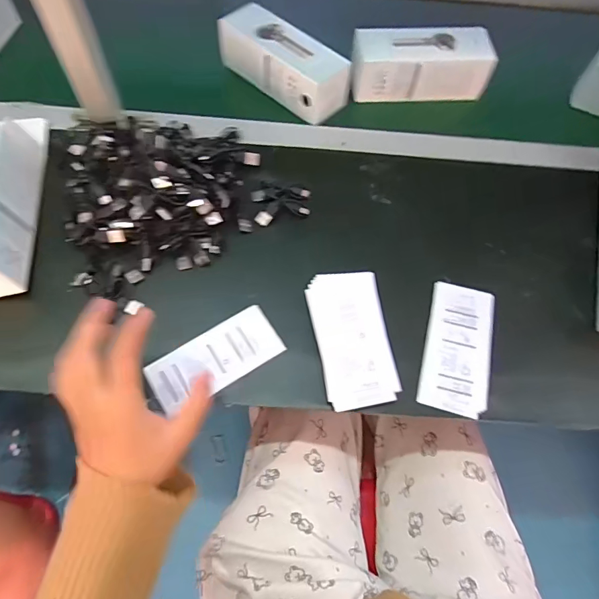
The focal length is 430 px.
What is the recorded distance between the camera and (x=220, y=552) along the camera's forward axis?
44.9 cm

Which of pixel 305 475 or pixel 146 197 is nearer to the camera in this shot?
pixel 146 197

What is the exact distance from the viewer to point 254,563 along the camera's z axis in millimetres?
438

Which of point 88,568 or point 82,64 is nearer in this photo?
point 88,568

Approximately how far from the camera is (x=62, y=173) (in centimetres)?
47.3

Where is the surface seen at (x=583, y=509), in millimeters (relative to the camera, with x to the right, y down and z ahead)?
(657, 486, 999)

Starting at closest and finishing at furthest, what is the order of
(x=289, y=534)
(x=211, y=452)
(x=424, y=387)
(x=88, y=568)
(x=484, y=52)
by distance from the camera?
(x=88, y=568) → (x=424, y=387) → (x=289, y=534) → (x=484, y=52) → (x=211, y=452)

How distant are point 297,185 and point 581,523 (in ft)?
3.475

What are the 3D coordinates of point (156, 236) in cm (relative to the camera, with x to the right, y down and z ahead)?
(-14.2, -6.3, 42.8)

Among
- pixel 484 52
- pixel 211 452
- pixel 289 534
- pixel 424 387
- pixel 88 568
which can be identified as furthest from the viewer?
pixel 211 452

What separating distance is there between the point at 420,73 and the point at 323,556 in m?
0.562

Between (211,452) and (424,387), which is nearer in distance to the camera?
(424,387)

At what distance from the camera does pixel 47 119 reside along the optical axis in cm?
52.2

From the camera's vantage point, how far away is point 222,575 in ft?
1.467

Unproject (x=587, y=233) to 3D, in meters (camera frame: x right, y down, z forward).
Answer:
(0.319, -0.073, 0.477)

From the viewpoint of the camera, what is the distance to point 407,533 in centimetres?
49.2

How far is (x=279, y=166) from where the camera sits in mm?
492

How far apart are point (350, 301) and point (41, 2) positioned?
0.391 metres

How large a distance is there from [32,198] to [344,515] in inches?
19.22

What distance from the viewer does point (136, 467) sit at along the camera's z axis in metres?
0.315

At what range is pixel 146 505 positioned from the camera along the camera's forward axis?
12.64 inches

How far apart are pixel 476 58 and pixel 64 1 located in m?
0.447

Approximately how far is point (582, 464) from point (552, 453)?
0.062 m
